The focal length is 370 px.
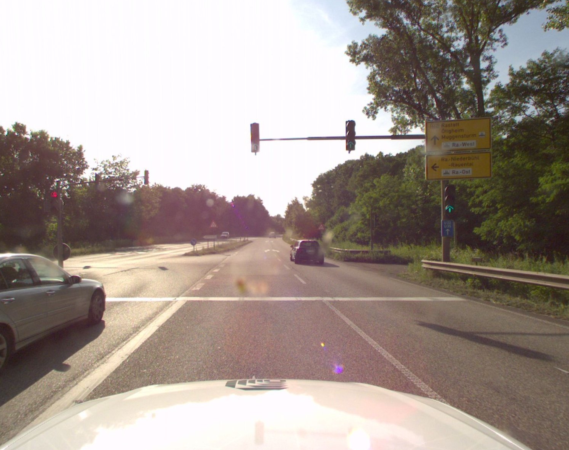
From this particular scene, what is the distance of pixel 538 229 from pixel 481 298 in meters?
20.3

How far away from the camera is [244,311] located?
7.61 m

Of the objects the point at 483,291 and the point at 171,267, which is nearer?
the point at 483,291

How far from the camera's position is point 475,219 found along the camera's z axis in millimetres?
33215

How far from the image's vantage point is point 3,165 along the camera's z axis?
126 ft

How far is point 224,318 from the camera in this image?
6.87 metres

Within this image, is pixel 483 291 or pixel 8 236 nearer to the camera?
pixel 483 291

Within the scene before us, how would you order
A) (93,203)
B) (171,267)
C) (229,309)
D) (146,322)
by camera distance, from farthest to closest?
(93,203)
(171,267)
(229,309)
(146,322)

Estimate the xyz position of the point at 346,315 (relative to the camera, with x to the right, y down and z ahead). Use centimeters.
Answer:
(117, 175, 731)

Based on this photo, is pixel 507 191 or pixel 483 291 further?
pixel 507 191

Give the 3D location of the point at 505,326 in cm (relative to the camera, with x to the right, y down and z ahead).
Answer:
(375, 173, 667)

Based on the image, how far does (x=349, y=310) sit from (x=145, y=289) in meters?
6.25

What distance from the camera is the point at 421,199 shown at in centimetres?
4067

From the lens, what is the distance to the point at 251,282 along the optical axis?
12.7 meters

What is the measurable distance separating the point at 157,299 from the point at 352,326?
201 inches

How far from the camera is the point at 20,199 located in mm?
41606

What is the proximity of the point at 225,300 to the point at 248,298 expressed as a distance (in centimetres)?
64

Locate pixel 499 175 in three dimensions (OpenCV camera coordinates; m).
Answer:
(16.19, -3.67, 30.05)

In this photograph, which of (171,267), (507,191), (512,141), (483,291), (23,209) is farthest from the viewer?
(23,209)

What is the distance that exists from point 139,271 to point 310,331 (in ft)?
42.1

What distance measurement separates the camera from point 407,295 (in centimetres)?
1009

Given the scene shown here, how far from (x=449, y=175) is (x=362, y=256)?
1048 centimetres

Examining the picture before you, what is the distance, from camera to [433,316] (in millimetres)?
7444
